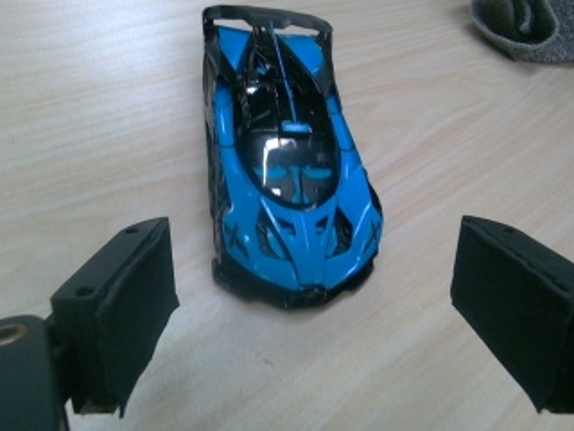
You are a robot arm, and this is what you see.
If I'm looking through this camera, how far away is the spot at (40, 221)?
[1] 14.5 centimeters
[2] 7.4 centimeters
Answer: 1
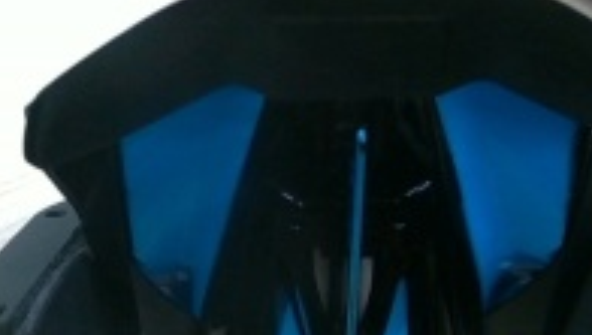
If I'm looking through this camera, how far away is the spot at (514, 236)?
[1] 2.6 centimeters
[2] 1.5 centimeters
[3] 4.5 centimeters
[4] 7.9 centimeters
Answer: 4
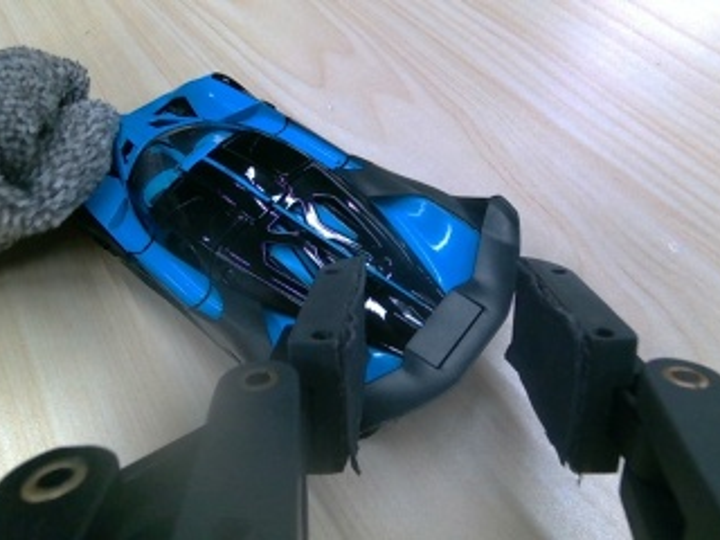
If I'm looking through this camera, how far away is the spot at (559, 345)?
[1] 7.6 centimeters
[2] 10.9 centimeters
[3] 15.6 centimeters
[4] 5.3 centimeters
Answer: 1
